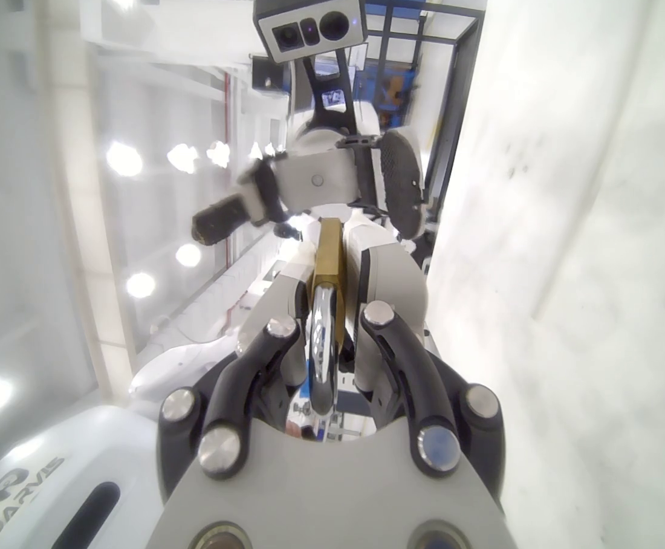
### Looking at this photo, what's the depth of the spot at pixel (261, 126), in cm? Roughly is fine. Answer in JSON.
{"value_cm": 518}

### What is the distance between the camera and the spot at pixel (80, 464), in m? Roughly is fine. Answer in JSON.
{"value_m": 0.26}

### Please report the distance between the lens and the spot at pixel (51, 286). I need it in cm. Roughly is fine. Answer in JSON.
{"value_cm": 301}

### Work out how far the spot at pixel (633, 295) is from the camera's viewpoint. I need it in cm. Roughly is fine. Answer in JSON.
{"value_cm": 15}

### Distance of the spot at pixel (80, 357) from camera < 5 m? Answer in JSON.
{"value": true}

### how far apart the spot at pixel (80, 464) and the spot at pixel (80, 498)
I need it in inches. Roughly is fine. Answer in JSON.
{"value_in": 1}

